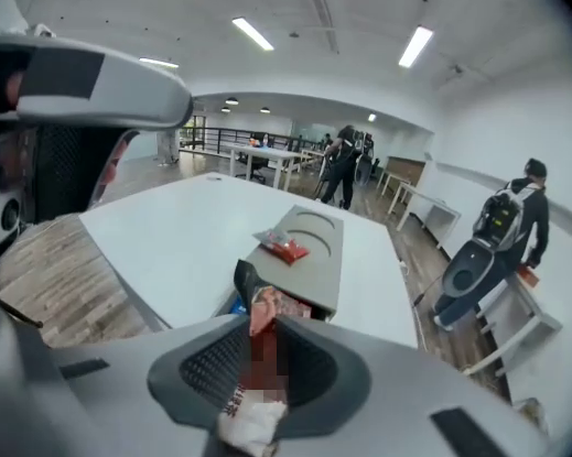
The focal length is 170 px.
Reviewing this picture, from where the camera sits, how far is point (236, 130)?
15.910ft

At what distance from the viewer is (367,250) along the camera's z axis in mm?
405

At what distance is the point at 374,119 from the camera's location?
451.4cm

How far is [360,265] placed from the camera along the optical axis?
1.131ft

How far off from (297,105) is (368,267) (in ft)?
19.07

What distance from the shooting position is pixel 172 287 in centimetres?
19.4

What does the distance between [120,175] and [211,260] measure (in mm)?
4241

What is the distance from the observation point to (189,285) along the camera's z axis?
206 millimetres

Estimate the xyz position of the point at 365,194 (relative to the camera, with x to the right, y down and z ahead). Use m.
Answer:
(2.107, -0.904, 4.241)

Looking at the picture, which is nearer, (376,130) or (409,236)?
(409,236)

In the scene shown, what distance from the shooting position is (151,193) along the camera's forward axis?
43.3cm

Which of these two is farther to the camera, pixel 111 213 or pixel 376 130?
pixel 376 130

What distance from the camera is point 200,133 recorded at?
4741 mm

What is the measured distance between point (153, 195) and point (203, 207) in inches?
7.59

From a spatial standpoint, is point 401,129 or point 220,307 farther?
point 401,129

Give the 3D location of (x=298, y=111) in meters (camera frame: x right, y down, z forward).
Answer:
(0.460, -3.706, 4.733)

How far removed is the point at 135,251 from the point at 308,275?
0.29 m

